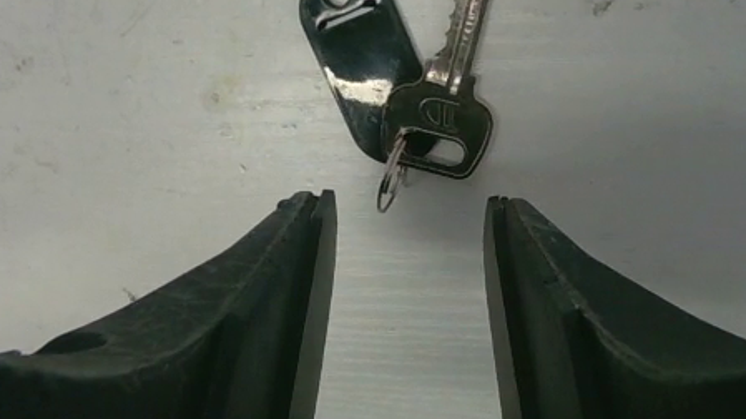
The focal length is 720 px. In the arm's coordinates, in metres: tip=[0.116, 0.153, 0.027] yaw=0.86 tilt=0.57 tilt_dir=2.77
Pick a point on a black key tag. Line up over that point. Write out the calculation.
Black key tag: at (356, 30)
Spot straight below the gripper: (429, 161)
Gap right in the picture ~ -0.018 m
Gap up in the picture ~ 0.030 m
Picture right, in the arm's axes = (cos(yaw), sin(yaw)) = (cos(0.86), sin(0.86)) = (0.652, 0.758)
Picture up, in the arm's axes = (-sin(yaw), cos(yaw)) = (-0.758, 0.652)
Move = gap right * picture right + gap up * picture up = -0.018 * (0.652, 0.758) + 0.030 * (-0.758, 0.652) = (-0.034, 0.006) m
Goal = tip + move = (0.116, 0.153) + (-0.034, 0.006) = (0.082, 0.159) m
Distance to move = sqrt((-0.034)**2 + 0.006**2) = 0.035 m
Already lined up (within 0.02 m)? 0.035 >= 0.02, so no
